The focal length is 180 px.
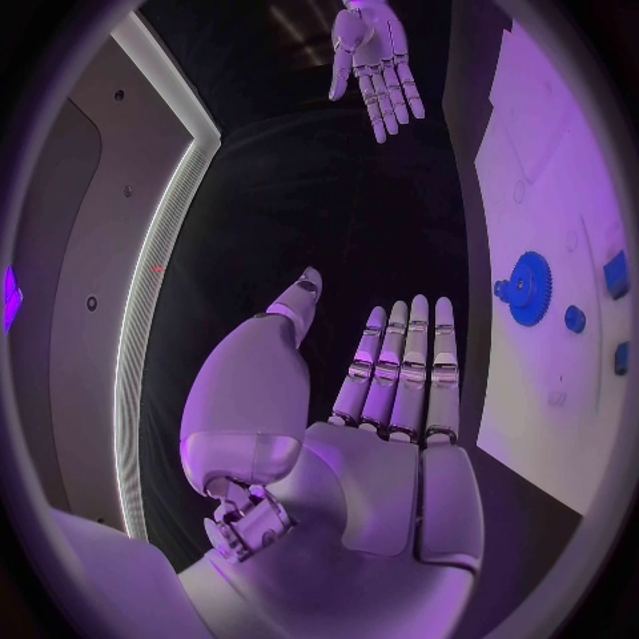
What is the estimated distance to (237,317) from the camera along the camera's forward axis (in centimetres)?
69.8

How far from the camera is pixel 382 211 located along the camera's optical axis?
576mm

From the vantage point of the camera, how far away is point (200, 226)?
93.0 centimetres

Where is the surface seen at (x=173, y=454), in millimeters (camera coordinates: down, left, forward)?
(578, 802, 686)

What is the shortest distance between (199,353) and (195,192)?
1049 millimetres

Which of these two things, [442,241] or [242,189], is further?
[242,189]

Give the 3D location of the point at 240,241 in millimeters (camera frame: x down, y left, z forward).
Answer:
(-296, 383, 771)

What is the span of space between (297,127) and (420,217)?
0.831m

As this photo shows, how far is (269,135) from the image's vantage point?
892 millimetres

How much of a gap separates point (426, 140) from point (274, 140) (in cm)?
82.2

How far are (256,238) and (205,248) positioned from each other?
1.250 feet

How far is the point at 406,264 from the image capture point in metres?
0.519

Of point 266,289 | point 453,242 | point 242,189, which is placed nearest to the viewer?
point 453,242

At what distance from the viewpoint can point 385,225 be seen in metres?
0.564

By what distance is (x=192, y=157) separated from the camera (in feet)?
3.252

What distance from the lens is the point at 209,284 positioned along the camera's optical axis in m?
0.792

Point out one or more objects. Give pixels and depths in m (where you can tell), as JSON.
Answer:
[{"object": "white task board", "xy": [533, 175]}, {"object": "black table", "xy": [334, 199], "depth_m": 0.647}]

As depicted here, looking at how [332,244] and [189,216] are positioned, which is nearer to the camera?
[332,244]
